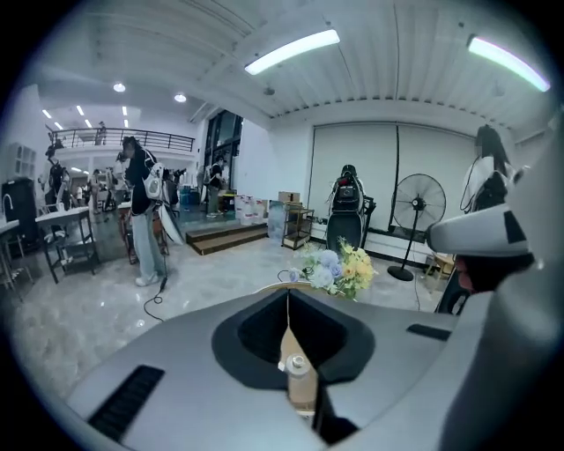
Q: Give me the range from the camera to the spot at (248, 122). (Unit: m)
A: 3.334 m
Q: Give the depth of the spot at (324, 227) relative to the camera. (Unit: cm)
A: 260.5 cm
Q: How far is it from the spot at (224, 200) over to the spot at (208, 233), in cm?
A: 201.4 cm
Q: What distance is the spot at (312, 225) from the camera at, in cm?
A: 274.8 cm
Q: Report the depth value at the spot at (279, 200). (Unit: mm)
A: 3034 mm
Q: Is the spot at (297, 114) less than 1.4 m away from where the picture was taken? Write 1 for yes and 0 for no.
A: 0
